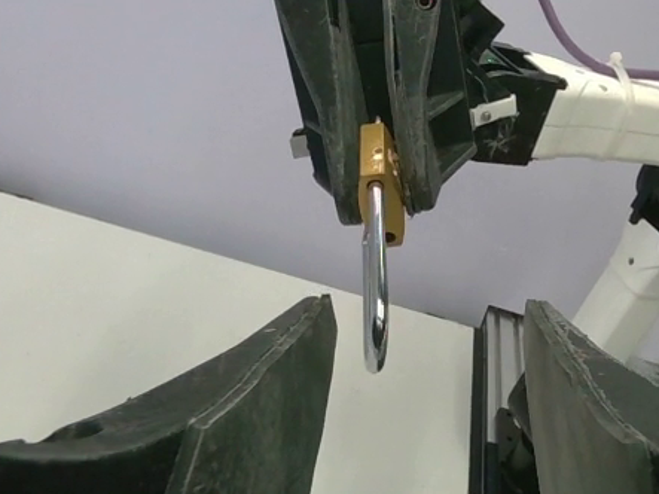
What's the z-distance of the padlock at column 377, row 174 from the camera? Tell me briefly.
About 0.184 m from the camera.
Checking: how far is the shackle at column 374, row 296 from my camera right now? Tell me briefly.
About 0.158 m from the camera.
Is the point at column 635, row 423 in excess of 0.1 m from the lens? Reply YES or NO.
NO.
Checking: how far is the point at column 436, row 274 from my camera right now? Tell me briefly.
0.931 m, roughly.
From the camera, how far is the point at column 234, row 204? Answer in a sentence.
It's about 0.944 m away.
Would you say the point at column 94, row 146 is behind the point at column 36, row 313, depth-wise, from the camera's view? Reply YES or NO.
YES.
